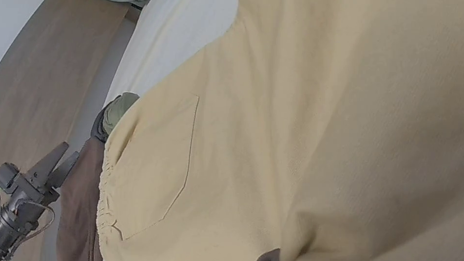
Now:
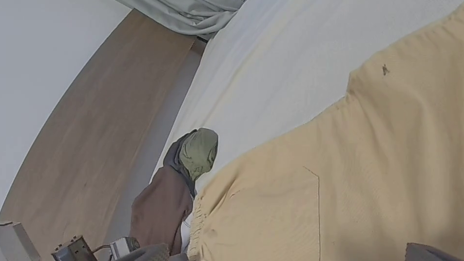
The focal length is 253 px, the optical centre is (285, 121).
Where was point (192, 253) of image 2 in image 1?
[100, 207]
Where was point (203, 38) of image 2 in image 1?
[137, 5]
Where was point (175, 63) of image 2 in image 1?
[108, 32]
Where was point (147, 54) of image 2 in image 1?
[79, 25]
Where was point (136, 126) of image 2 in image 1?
[69, 101]
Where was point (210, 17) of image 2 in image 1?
out of view
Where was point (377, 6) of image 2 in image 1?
out of view
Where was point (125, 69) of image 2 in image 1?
[56, 42]
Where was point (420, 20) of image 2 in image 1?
out of view
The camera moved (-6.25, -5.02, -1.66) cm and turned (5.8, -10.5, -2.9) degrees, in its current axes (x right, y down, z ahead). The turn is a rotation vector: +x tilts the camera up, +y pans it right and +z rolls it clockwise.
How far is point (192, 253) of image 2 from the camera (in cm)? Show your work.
In image 1: (100, 207)
Lens distortion: too large to triangulate
Depth ≈ 30.5 cm
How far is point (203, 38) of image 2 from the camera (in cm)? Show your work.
In image 1: (137, 5)
Lens distortion: too large to triangulate
Depth ≈ 135.7 cm
